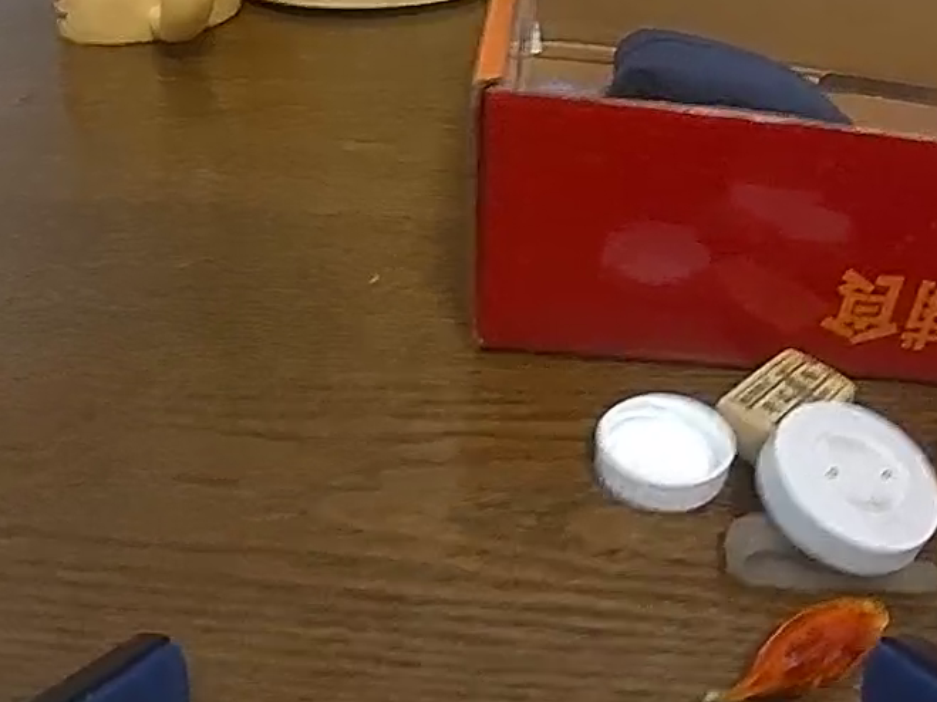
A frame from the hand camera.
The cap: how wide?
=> 3.2 centimeters
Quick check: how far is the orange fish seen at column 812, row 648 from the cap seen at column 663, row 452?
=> 6.0 centimeters
